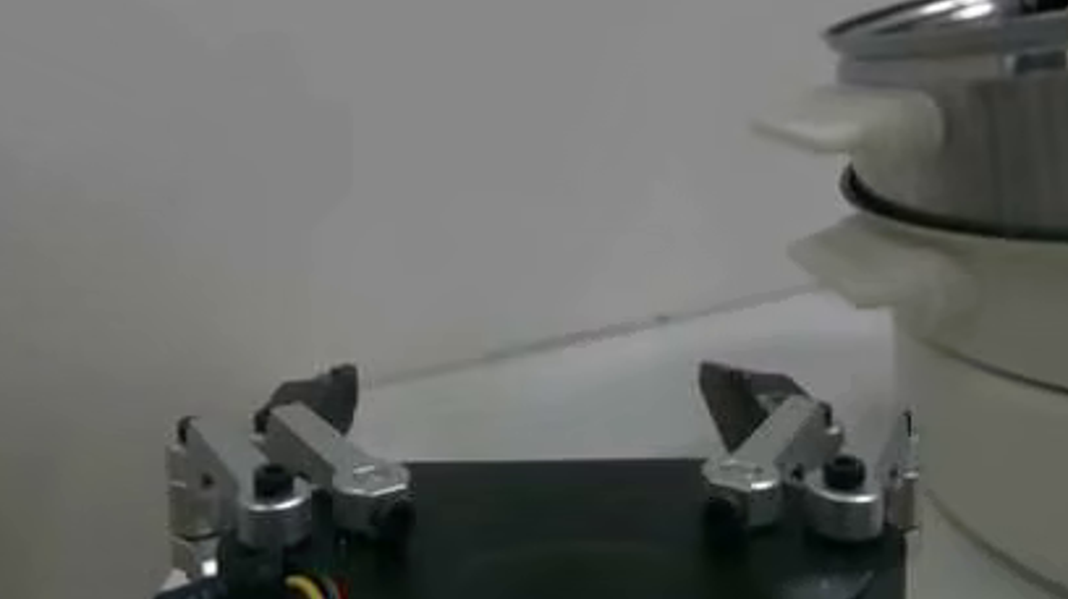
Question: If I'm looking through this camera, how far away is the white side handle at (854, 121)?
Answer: Around 12.3in.

